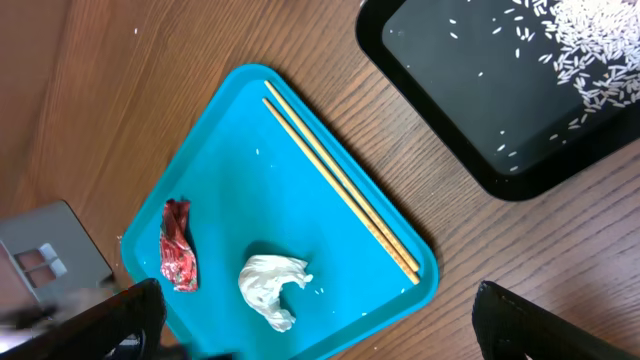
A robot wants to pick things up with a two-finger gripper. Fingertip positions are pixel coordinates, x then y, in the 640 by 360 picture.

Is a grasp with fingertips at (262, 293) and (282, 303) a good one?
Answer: No

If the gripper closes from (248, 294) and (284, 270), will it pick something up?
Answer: No

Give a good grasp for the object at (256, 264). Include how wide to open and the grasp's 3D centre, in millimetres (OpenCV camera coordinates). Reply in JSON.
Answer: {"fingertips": [[239, 265], [296, 295]], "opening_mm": 84, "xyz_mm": [-62, 124, 396]}

